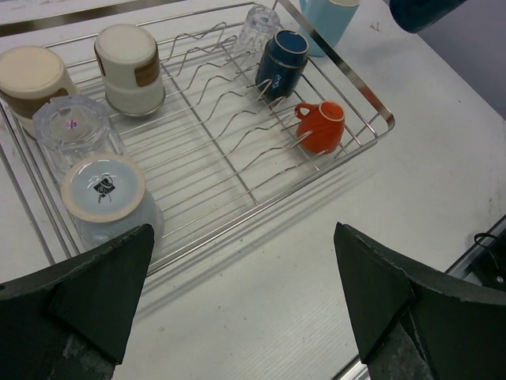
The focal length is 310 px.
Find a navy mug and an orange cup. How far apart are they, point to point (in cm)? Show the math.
Navy mug: at (283, 61), depth ≈ 41.6 cm
Orange cup: at (324, 120), depth ≈ 40.4 cm
Gap in the image plane ≈ 9.9 cm
Depth gap = 41.6 - 40.4 = 1.2 cm
Distance = √(gap in the image plane² + depth gap²) = √(9.9² + 1.2²) = 10.0 cm
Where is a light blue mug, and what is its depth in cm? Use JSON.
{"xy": [329, 16], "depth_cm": 49.7}
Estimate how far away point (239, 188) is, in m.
0.422
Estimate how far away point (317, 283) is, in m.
0.389
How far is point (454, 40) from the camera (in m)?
0.689
